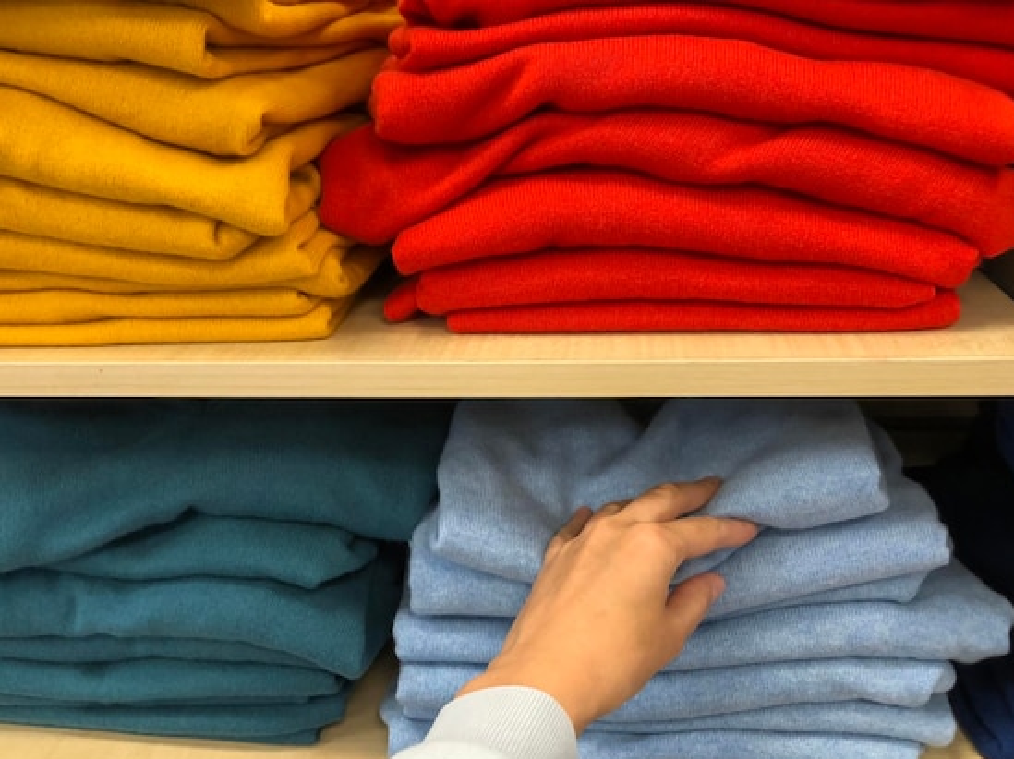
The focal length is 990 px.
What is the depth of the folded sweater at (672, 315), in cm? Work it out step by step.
Edge pixels: (447, 325), (959, 311)
True size ≈ 27.0 cm
Size in pixels = √((959 − 447)² + (325 − 311)²) = 512 px
Distance = focal length × true size / size in pixels = 990 × 27.0 / 512 = 52.2 cm
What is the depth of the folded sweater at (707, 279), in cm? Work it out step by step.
Edge pixels: (411, 293), (934, 286)
True size ≈ 26.9 cm
Size in pixels = √((934 − 411)² + (293 − 286)²) = 523 px
Distance = focal length × true size / size in pixels = 990 × 26.9 / 523 = 50.9 cm
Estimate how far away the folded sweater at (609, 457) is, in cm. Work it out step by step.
Edge pixels: (437, 492), (884, 486)
True size ≈ 27.0 cm
Size in pixels = √((884 − 437)² + (492 − 486)²) = 447 px
Distance = focal length × true size / size in pixels = 990 × 27.0 / 447 = 59.8 cm
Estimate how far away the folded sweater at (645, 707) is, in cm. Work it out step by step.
Edge pixels: (396, 693), (950, 689)
True size ≈ 32.7 cm
Size in pixels = √((950 − 396)² + (693 − 689)²) = 554 px
Distance = focal length × true size / size in pixels = 990 × 32.7 / 554 = 58.4 cm
